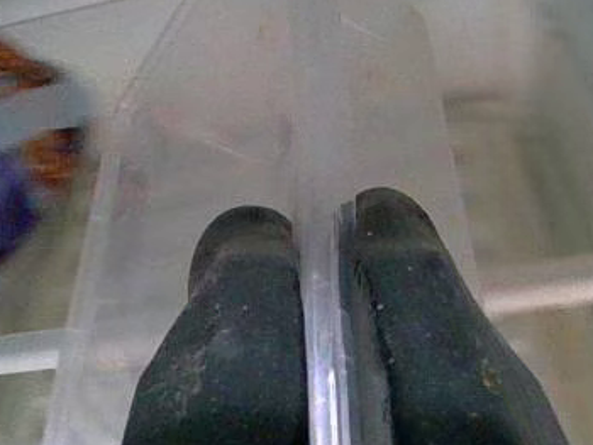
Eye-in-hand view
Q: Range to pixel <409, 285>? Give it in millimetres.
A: 69mm
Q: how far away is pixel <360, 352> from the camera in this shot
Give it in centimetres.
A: 6.8cm
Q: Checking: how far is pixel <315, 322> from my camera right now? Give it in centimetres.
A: 7.2cm
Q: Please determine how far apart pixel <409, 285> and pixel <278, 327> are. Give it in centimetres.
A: 1.4cm
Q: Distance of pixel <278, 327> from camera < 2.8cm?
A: No
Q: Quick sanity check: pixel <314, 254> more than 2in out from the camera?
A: Yes
